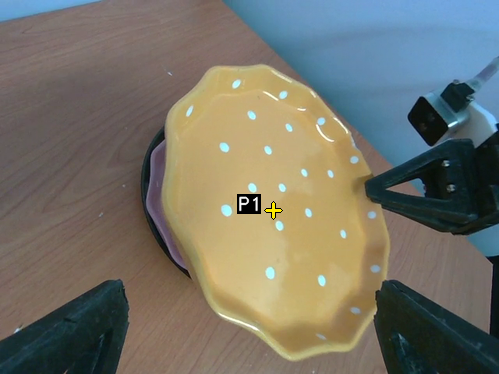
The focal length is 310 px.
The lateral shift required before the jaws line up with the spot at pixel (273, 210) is 1.5 centimeters to the right.
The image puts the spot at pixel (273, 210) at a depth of 20.9 centimeters.
